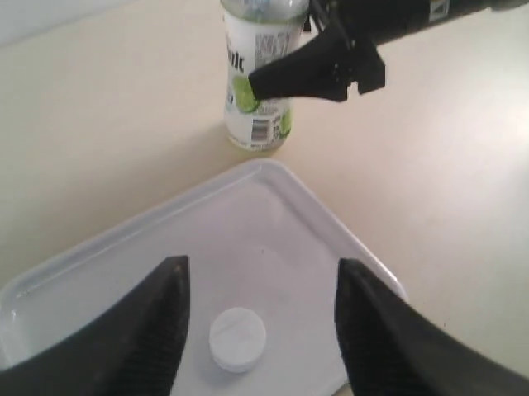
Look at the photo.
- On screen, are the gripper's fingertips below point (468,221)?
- Yes
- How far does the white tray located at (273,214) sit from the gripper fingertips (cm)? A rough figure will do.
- 22 cm
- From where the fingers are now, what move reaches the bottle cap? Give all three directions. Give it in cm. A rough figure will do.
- Left: 2 cm, down: 12 cm and forward: 11 cm
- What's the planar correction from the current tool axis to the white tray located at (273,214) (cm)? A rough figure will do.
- Right: 1 cm and down: 7 cm
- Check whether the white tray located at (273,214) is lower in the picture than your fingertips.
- No
